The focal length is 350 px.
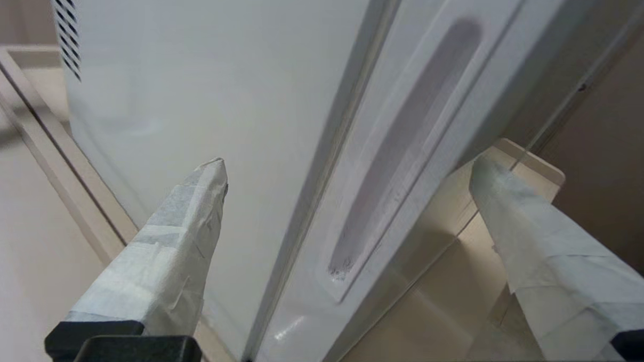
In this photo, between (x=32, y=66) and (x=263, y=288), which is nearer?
(x=263, y=288)

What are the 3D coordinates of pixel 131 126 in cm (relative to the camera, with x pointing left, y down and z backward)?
(16.6, -4.7, -30.2)

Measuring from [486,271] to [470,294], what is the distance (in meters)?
0.066

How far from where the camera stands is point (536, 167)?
78.5 centimetres

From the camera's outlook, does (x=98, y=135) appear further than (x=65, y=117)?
No

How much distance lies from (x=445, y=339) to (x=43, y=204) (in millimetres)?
466

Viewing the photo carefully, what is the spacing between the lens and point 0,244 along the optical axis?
327 millimetres

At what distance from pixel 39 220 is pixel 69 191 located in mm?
39

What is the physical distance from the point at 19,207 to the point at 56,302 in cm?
13.5

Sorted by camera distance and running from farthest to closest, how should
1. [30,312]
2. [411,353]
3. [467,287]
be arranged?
[467,287] → [411,353] → [30,312]

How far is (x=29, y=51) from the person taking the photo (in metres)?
0.528

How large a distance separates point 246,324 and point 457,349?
0.830 feet

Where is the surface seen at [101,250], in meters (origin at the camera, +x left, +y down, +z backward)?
(0.217, 0.069, -0.337)

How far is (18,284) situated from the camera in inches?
11.91

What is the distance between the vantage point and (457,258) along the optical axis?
498mm

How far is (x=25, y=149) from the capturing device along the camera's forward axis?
0.426 meters

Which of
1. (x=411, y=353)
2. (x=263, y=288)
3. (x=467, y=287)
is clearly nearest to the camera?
(x=263, y=288)

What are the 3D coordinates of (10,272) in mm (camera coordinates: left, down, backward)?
(281, 82, -310)

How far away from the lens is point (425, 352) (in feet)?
1.203

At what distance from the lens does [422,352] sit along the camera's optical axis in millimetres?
365

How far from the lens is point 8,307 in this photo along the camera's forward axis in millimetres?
287

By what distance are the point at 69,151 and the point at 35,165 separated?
0.140 ft

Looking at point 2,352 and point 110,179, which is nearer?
point 2,352
